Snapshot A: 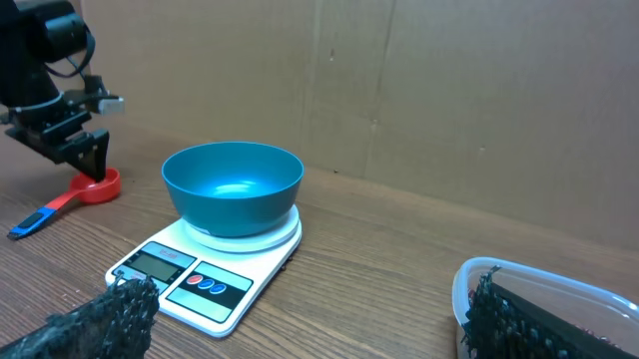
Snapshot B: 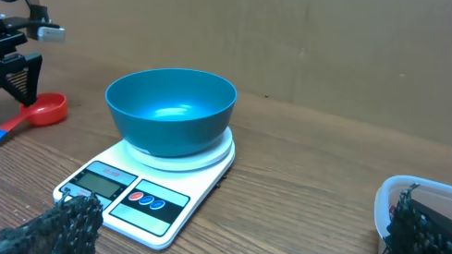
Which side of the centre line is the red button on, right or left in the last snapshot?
Left.
